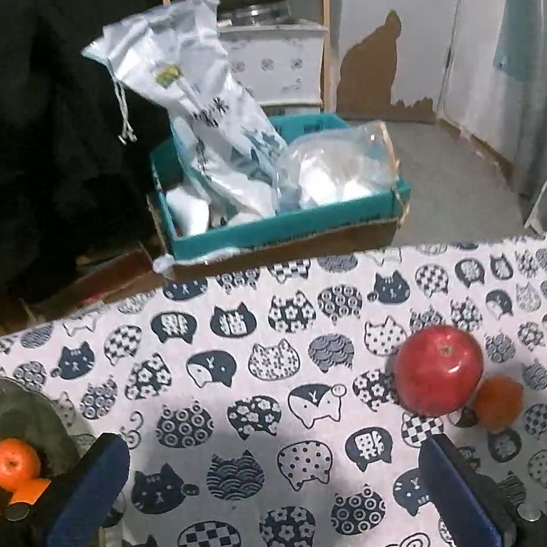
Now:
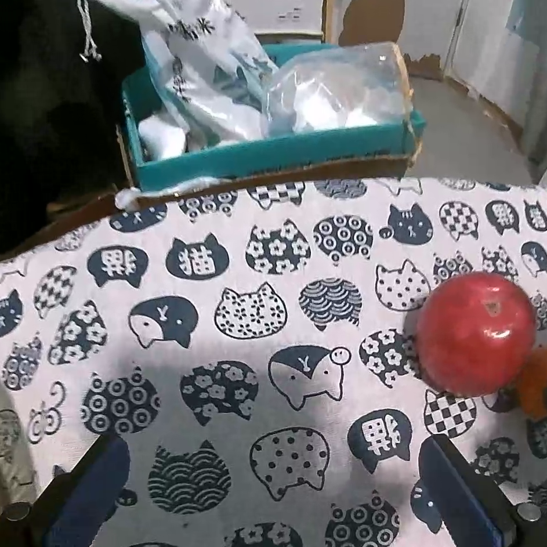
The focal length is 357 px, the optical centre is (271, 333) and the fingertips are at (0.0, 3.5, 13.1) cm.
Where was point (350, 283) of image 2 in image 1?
[345, 337]
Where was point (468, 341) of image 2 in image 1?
[428, 377]
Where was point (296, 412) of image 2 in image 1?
[308, 430]
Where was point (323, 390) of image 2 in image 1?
[327, 414]
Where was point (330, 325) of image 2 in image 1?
[331, 369]
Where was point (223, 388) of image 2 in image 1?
[257, 415]
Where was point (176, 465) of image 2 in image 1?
[226, 467]
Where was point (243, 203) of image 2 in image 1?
[264, 278]
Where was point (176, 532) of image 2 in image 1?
[226, 513]
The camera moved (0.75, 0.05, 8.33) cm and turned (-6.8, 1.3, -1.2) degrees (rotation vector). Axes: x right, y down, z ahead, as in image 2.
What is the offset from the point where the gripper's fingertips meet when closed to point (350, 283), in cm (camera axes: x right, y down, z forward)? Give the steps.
Same point in image 1: (345, 337)
Lens distortion: small
Without the rotation = (345, 337) rotated by (6.8, -1.3, 1.2) degrees = (337, 296)
Disparity in x = 337 - 350 = -13 px
Pixels from centre = 337 - 271 = 66 px
Depth = (focal length × move right - pixels from centre × move ahead) / disparity = (357 × 0.75 - 66 × 8.33) / (-13) = (267.75 - 549.78) / (-13) = -282.03 / (-13) = 21.7 cm
Right of the camera = (x - centre x) × depth / focal length = (350 - 271) × 21.7 / 357 = 4.8 cm
Down from the camera = (y - centre y) × depth / focal length = (283 - 333) × 21.7 / 357 = -3.0 cm
From the fingertips = (right, down, depth) - fingertips = (4.8, -3.0, 21.7) - (0.0, 3.5, 13.1) = (4.8, -6.5, 8.6) cm
Between the fingers? no
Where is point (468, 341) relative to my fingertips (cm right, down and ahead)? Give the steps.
Same point in image 1: (428, 377)
Lens distortion: too large to triangulate
Estimated depth ≈ 16.2 cm
Right of the camera ≈ 10.0 cm
Down from the camera ≈ 0.4 cm
From the fingertips = (right, down, depth) - fingertips = (10.0, 0.4, 16.2) - (0.0, 3.5, 13.1) = (10.0, -3.1, 3.1) cm
Between the fingers? no
